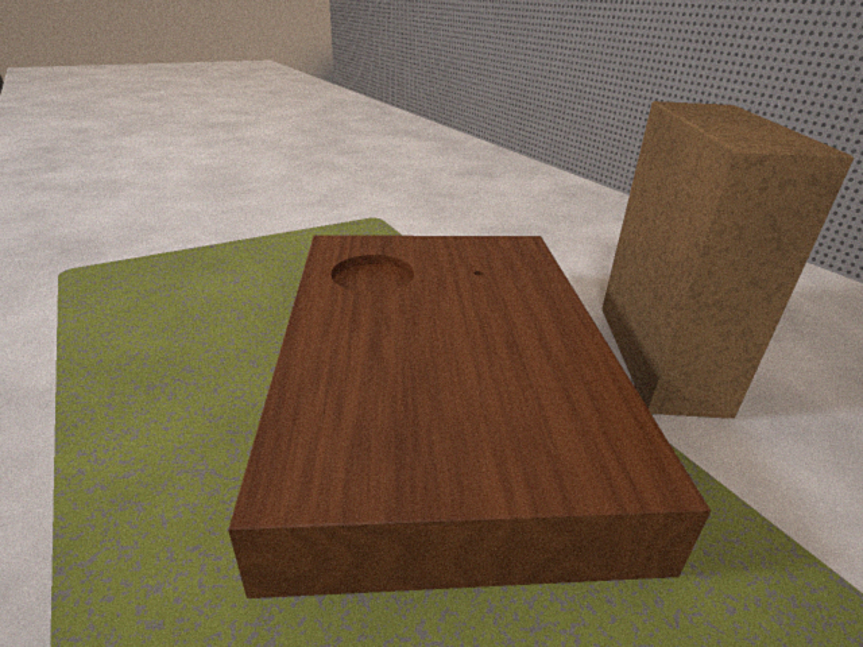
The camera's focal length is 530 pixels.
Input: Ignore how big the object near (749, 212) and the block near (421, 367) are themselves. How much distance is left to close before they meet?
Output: 2.5 cm
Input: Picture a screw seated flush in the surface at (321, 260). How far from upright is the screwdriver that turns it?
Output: 0 degrees
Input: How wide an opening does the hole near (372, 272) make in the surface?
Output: 4.6 cm
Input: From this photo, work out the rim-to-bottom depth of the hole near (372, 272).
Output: 0.6 cm
